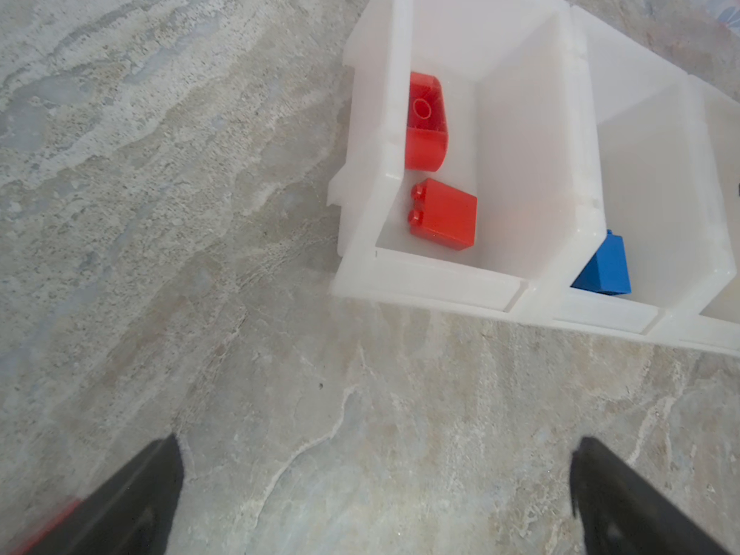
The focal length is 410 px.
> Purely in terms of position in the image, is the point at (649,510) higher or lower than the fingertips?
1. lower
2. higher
1. lower
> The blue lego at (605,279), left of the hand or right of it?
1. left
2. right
2. right
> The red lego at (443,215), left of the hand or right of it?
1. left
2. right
2. right
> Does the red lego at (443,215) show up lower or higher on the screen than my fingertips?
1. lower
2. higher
2. higher
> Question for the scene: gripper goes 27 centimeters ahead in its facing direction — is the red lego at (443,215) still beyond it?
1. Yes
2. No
2. No
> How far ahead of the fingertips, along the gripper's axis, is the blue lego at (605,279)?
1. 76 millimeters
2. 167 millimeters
2. 167 millimeters
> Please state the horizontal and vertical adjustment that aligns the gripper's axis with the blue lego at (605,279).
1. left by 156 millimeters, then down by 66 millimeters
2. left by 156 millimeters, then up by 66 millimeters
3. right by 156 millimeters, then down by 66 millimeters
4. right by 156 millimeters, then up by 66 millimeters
3. right by 156 millimeters, then down by 66 millimeters
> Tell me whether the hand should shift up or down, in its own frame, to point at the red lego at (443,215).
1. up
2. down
2. down
